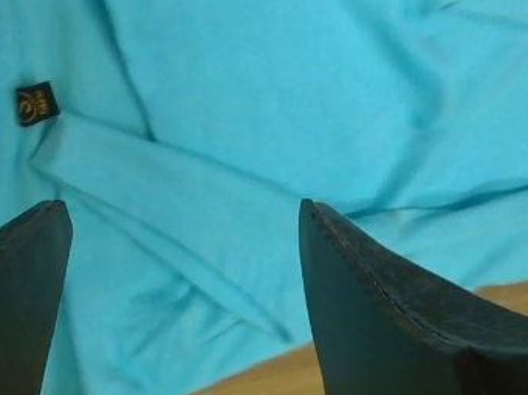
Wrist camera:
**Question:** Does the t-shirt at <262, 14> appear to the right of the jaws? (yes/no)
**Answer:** Yes.

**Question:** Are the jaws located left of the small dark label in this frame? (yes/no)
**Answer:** No.

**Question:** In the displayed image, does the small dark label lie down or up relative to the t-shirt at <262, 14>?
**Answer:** Down.

